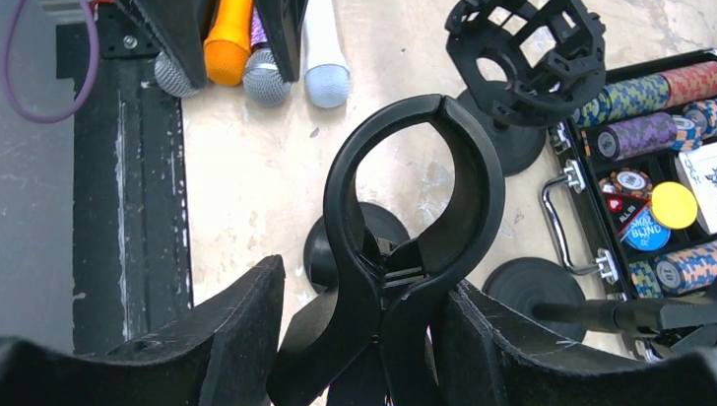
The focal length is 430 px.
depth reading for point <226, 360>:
0.082 meters
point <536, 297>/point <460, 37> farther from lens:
point <536, 297>
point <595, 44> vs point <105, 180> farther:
point <105, 180>
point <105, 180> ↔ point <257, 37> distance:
0.216 meters
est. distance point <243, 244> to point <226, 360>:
0.369 meters
